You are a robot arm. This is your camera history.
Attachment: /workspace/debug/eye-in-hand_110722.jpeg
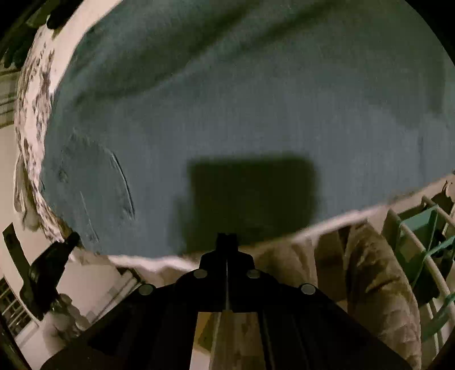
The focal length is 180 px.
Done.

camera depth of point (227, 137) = 3.8 inches.
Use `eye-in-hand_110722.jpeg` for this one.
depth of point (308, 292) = 2.3 inches.
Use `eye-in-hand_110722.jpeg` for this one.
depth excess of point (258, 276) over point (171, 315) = 0.9 inches.
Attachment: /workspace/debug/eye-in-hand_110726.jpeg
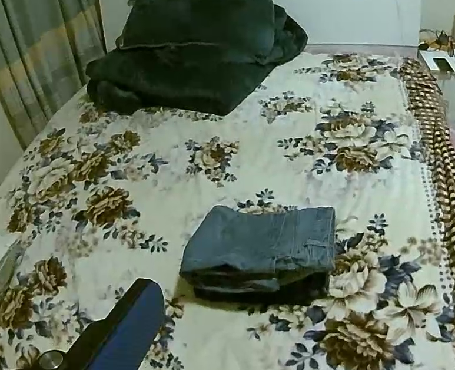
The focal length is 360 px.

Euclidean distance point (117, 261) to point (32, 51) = 48.3 inches.
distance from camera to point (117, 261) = 39.6 inches.
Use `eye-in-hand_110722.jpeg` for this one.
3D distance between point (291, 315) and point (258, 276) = 1.0 inches.
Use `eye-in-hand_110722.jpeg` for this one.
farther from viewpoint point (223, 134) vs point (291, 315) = Point (223, 134).
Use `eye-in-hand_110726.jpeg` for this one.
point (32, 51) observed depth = 61.1 inches.
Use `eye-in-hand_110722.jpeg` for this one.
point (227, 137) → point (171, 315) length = 3.6 inches.
